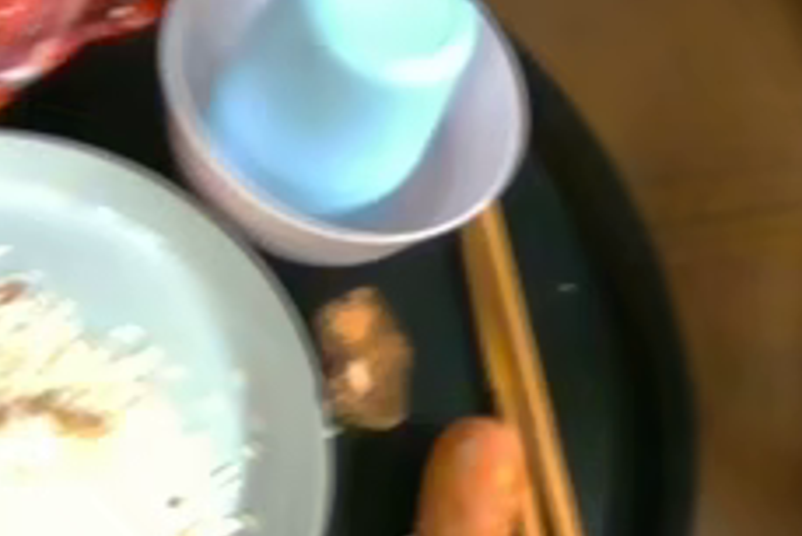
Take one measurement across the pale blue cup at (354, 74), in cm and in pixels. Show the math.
Physical size ≈ 6.2 cm
Opposite edges: (263, 13), (435, 128)
Size in the image = √((435 - 263)² + (128 - 13)²) = 207 px
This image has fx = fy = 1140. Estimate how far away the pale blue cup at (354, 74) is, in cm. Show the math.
Distance from the camera = focal length · physical size / size in the image = 1140 · 6.2 / 207 = 34.1 cm
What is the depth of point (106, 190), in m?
0.347
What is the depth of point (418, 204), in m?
0.374
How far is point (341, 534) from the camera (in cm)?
34.9
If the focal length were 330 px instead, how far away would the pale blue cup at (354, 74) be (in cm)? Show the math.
Distance from the camera = focal length · physical size / size in the image = 330 · 6.2 / 207 = 9.9 cm
